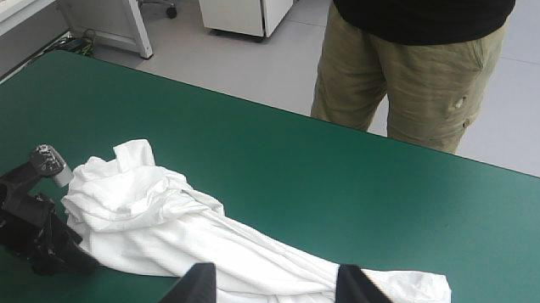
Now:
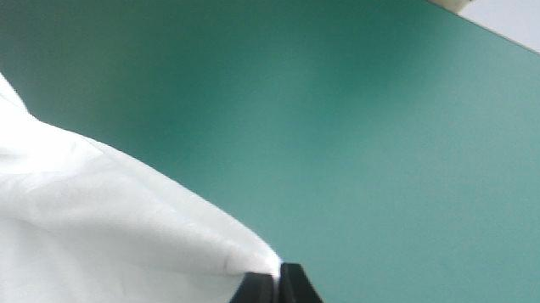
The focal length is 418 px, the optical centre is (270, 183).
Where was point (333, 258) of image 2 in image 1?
out of view
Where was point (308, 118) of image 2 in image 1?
[318, 228]
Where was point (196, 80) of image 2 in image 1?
[244, 212]
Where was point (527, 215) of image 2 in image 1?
[490, 283]
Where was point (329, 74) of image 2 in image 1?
[333, 198]
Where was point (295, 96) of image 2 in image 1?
[309, 215]
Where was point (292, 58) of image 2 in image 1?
[307, 190]
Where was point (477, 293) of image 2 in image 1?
out of view
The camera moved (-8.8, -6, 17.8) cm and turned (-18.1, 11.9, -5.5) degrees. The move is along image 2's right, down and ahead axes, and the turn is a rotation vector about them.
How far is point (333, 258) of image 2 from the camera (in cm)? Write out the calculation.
In image 1: out of view, so can't triangulate
Depth ≈ 34.2 cm
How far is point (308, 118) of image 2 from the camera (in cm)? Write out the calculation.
In image 1: (318, 228)
Lens distortion: small
Without the rotation = (318, 228) rotated by (18.1, -11.9, 5.5) degrees = (232, 94)
Parallax in x = 232 - 308 = -76 px
Pixels from centre = 232 - 270 = -38 px
Depth = (focal length · move right - pixels from centre · move ahead) / parallax = (418 · (-8.8) - (-38) · 17.8) / (-76) = (-3678.4 - (-676.4)) / (-76) = -3002 / (-76) = 39.5 cm
